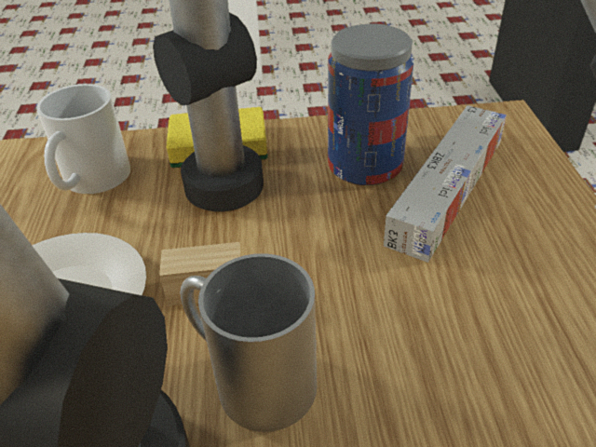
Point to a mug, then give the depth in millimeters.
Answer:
(258, 366), 371 millimeters

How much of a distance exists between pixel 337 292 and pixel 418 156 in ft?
0.763

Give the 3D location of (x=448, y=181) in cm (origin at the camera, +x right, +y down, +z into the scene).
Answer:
(14.9, -4.2, 57.4)

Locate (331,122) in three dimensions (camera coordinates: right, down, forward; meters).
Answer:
(0.035, -0.106, 0.611)

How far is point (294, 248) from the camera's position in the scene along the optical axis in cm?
56.9

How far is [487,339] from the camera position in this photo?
479 mm

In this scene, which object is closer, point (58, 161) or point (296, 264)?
point (296, 264)

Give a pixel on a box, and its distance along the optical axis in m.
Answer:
[443, 183], 0.571 m

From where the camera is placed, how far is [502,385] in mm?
447

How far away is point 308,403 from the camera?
1.412 ft

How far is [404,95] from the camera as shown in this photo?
0.576m

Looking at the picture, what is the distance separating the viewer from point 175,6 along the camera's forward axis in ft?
1.599

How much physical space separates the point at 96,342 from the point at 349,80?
373 mm

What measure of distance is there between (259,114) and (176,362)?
13.43 inches

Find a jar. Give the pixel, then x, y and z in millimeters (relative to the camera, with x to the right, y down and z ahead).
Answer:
(369, 102), at (69, -117, 565)

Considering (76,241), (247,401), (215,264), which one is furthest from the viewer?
(76,241)

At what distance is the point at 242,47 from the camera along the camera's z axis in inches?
20.69

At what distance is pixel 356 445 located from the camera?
41.4 centimetres

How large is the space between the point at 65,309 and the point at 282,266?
0.545 feet

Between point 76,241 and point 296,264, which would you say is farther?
point 76,241
